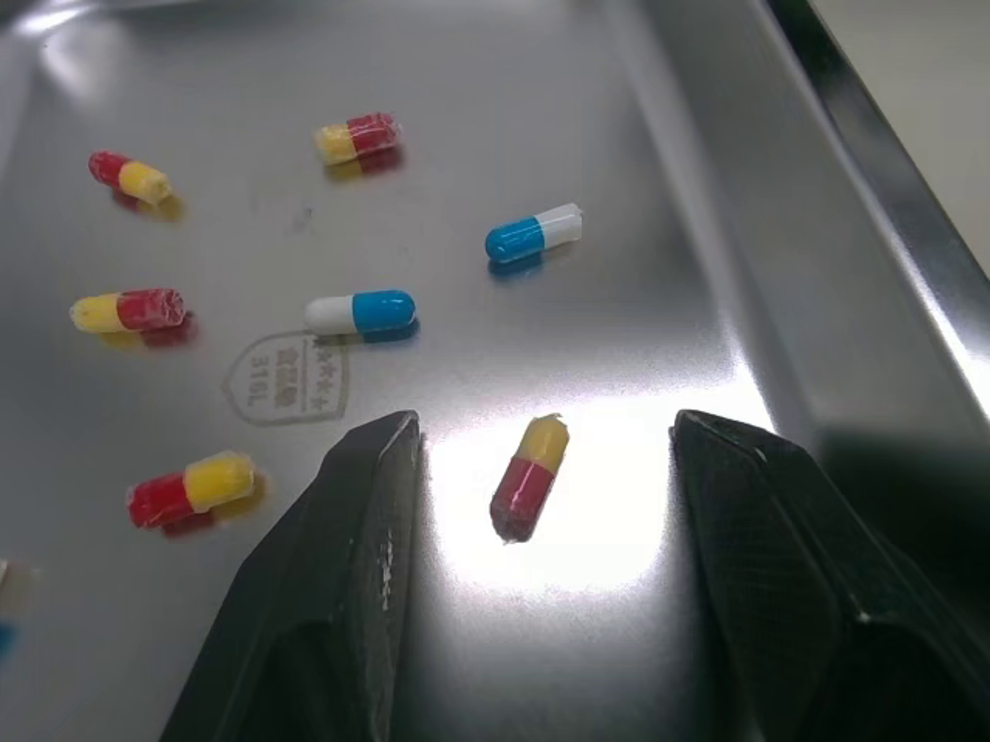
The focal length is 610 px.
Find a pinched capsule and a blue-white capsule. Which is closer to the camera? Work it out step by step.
Pinched capsule: pixel (528, 479), depth ≈ 9.8 cm
Blue-white capsule: pixel (523, 238), depth ≈ 11.8 cm
Compare the depths: 9.8 < 11.8
Closer to the camera: pinched capsule
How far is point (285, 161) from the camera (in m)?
0.141
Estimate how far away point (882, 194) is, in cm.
9.9
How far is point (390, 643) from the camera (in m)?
0.083
